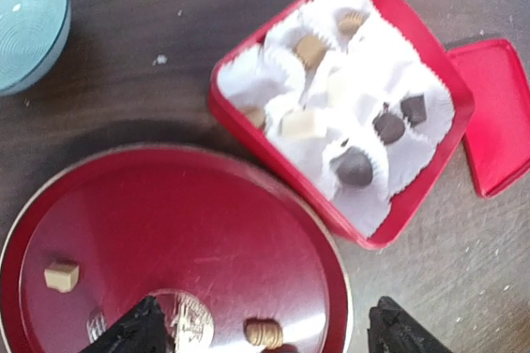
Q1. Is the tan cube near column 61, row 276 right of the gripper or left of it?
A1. left

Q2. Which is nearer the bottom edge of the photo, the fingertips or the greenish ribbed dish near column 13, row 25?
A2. the fingertips

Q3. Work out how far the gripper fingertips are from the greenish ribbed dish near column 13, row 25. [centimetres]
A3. around 29.7 cm

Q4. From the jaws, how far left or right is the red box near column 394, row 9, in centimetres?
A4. 11.8 cm to the right

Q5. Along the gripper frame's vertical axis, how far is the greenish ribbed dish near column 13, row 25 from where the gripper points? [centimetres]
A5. 10.5 cm up

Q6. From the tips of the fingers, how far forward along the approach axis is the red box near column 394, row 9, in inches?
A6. around 9.0 in

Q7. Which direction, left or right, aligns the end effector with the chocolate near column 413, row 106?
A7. right

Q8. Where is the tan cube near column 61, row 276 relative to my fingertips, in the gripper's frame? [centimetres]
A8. 15.6 cm to the left, 7.9 cm down, 7.3 cm forward

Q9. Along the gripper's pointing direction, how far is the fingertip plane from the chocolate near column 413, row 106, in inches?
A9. around 8.1 in

